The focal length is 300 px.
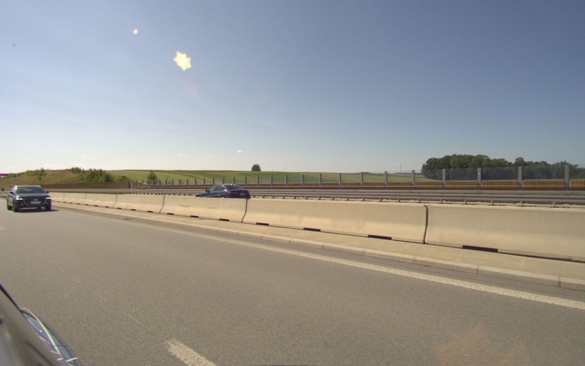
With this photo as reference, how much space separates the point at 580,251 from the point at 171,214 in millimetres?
13307

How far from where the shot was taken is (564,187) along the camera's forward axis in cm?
1601

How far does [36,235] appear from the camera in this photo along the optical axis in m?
10.3

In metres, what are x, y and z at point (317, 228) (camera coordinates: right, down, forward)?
(0.82, 1.25, 8.39)

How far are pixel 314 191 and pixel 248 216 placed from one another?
54.4ft

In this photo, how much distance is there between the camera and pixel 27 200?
71.6 ft

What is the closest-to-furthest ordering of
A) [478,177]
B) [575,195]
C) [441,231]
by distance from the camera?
[441,231], [575,195], [478,177]

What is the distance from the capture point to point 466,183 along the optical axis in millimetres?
19188

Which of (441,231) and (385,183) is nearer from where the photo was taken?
(441,231)

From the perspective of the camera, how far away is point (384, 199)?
21127 mm

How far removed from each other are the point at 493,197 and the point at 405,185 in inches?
219

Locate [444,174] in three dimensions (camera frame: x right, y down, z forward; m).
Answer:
(10.21, -0.49, 19.86)

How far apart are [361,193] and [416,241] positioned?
688 inches

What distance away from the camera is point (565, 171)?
16.0 meters

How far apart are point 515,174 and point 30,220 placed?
26.3 m

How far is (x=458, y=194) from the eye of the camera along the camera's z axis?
63.3 ft

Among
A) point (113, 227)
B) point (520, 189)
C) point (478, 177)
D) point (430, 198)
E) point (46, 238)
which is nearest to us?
point (46, 238)

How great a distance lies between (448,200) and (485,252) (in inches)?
550

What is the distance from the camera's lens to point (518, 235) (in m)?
5.57

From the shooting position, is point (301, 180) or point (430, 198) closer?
point (430, 198)

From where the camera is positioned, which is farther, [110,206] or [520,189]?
[110,206]

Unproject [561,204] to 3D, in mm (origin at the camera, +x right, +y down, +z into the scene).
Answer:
(13549, 1062, 15028)

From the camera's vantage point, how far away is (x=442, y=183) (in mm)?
20246
